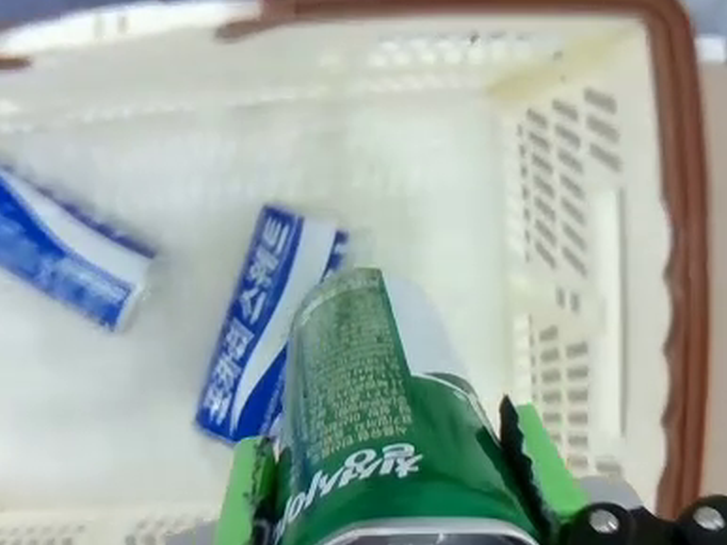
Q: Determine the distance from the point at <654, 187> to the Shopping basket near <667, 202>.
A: 0.8 centimetres
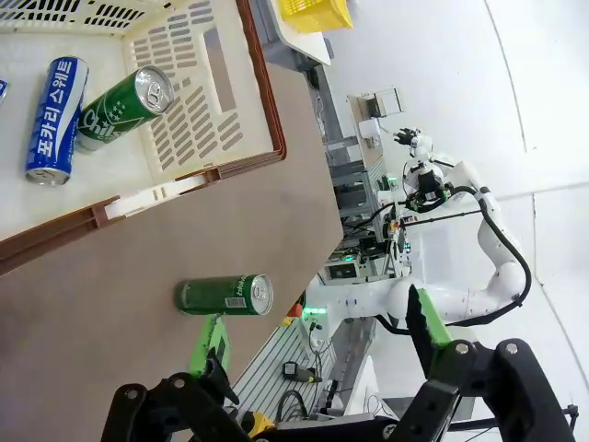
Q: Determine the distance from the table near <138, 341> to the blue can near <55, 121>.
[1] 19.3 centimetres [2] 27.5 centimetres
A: 2
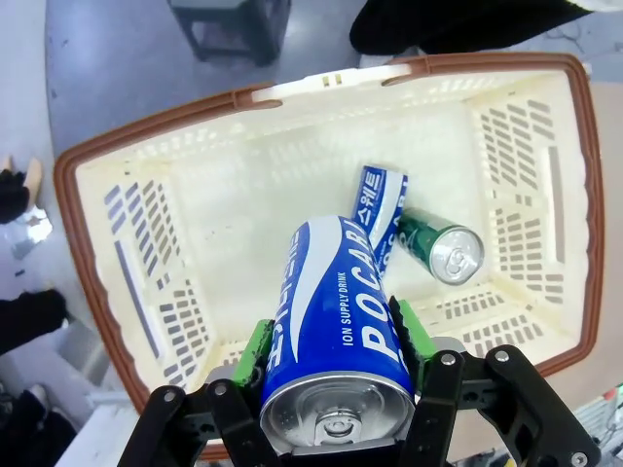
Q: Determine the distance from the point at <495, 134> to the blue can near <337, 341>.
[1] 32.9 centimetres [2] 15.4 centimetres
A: 1
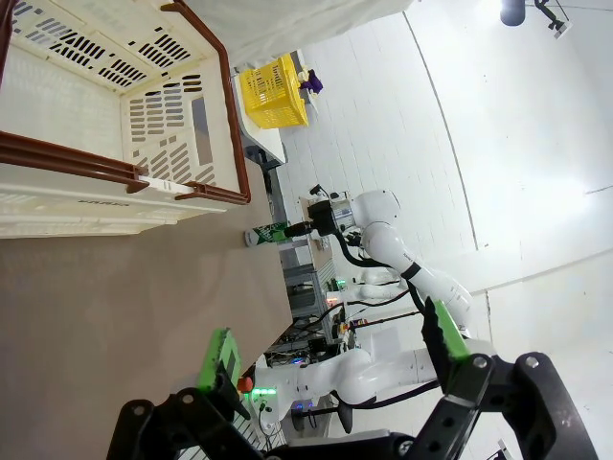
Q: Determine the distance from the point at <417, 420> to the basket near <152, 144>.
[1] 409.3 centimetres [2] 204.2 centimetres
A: 1
